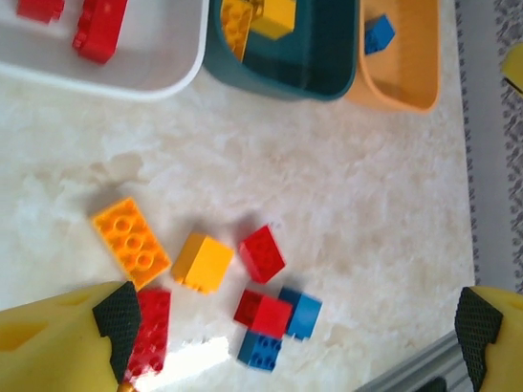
[request] How far to go forward till I'm level with the blue lego (inches)?
[reply] 16.9 in
[request] up or down, tool frame, gripper line to the blue lego, how far
In inches, please.
[reply] 0.6 in up
[request] Gripper needs to go left or right to reach the blue lego?
[reply] Right
